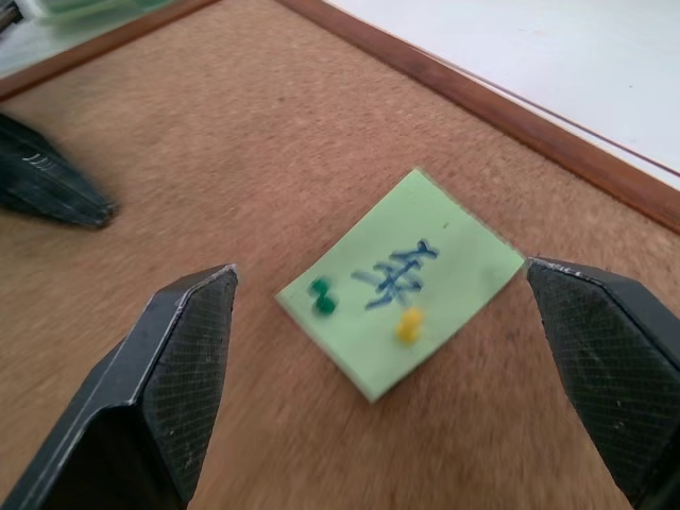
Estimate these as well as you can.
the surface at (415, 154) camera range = 18.5 cm.
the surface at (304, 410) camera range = 12.8 cm.
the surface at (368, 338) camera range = 13.9 cm.
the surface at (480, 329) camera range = 13.8 cm.
